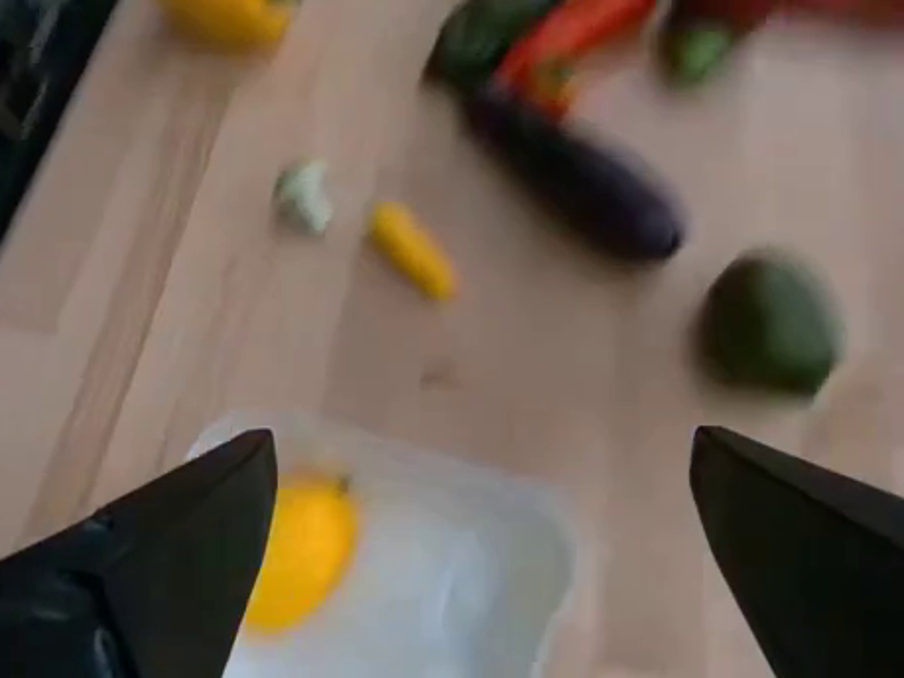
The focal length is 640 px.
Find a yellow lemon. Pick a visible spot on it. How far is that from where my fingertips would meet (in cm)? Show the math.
Where the fingertips would meet: at (476, 465), depth: about 10.9 cm
Yellow lemon: at (290, 552), depth: about 23.6 cm
Forward = object depth - fingertip depth = 23.6 - 10.9 = 12.7 cm
Right of the fingertips: about -5.6 cm
Down from the fingertips: about 5.4 cm
Distance = sqrt(forward^2 + right^2 + down^2) = sqrt(12.7^2 + (-5.6)^2 + 5.4^2) = 14.9 cm
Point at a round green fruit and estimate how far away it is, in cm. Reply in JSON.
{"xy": [773, 324], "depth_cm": 28.8}
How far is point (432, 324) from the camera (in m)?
0.33
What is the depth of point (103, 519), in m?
0.07
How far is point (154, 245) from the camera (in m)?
0.34
